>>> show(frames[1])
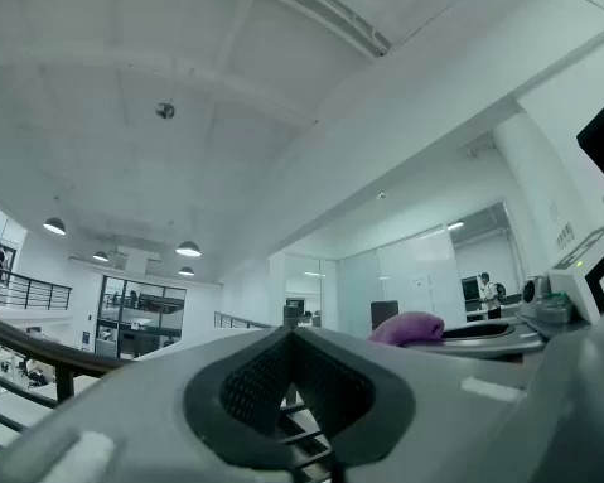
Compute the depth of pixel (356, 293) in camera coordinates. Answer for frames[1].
3.63 meters.

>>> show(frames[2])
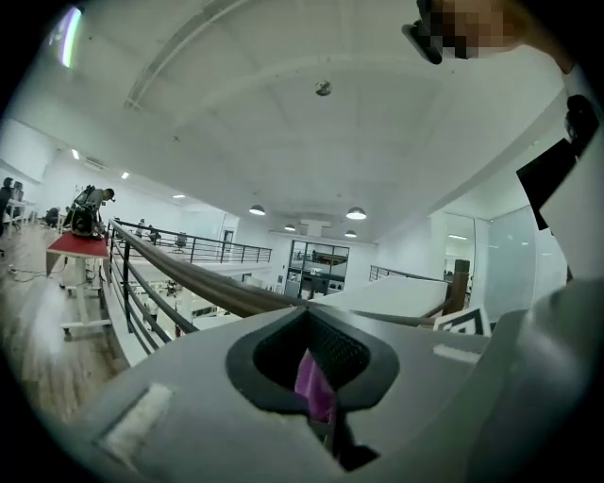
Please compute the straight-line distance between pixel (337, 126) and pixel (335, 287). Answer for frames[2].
6.91 meters.

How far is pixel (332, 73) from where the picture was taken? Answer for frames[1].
1.64 meters.

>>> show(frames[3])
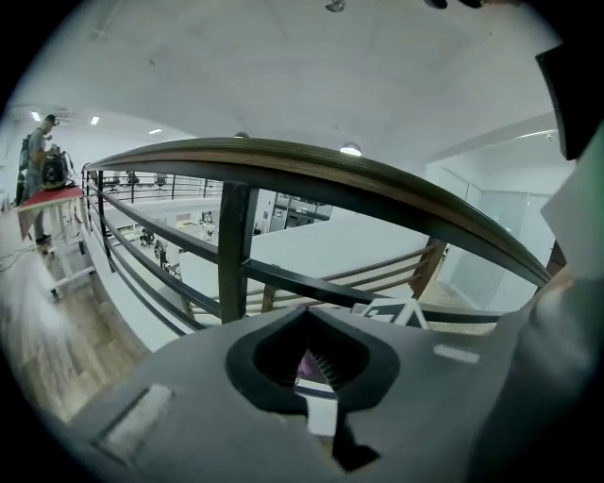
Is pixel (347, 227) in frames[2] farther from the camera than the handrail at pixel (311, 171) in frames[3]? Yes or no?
Yes.

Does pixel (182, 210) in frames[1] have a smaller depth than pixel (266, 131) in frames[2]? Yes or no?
No.

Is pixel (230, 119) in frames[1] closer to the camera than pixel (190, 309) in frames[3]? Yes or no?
Yes.

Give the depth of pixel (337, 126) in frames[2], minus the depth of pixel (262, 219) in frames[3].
-5.51 meters.

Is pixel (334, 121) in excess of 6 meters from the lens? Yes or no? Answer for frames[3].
No.

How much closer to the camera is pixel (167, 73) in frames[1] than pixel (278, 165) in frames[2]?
2.44 meters.

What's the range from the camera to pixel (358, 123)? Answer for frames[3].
3.14 meters.

